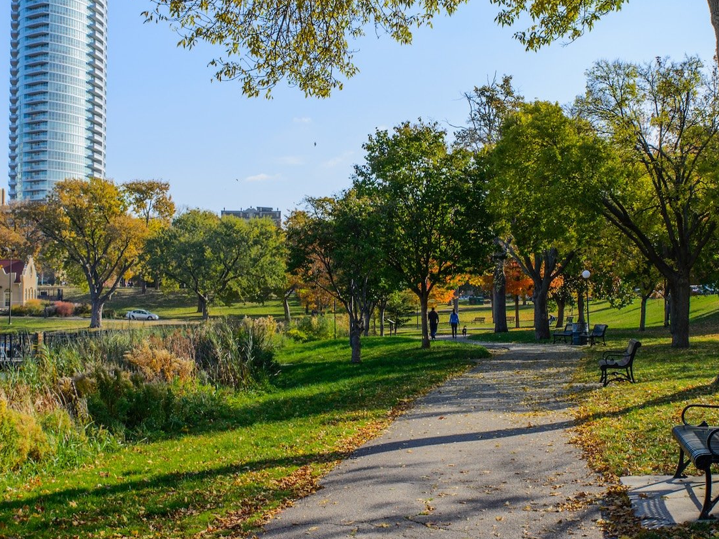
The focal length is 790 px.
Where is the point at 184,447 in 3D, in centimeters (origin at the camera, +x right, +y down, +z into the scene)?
(-251, 256, 1186)

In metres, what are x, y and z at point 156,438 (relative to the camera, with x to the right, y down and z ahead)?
(-3.26, 2.71, 13.26)

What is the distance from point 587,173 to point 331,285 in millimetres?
9486

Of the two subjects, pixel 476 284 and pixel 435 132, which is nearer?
pixel 435 132

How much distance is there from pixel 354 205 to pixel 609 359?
1183 cm

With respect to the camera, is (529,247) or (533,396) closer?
(533,396)

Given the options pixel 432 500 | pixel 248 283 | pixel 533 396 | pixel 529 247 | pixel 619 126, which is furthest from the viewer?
pixel 248 283

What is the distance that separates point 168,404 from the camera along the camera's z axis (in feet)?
49.7

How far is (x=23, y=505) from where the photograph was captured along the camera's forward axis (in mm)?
8278

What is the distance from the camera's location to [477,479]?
8271mm

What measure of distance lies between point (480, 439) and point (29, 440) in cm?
596

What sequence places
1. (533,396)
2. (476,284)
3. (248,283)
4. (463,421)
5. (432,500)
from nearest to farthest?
1. (432,500)
2. (463,421)
3. (533,396)
4. (476,284)
5. (248,283)

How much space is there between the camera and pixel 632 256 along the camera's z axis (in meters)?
34.7

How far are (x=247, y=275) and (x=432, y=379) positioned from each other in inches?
2015

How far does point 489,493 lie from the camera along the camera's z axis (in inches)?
302

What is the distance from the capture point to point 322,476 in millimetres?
8948

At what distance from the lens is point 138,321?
70.6m

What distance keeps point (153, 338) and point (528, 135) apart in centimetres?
1298

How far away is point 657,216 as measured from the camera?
25.2 m

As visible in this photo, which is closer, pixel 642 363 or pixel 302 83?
pixel 302 83

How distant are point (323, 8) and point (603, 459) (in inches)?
320

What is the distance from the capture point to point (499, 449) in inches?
386

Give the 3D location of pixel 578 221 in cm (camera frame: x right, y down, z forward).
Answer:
(683, -149, 2415)
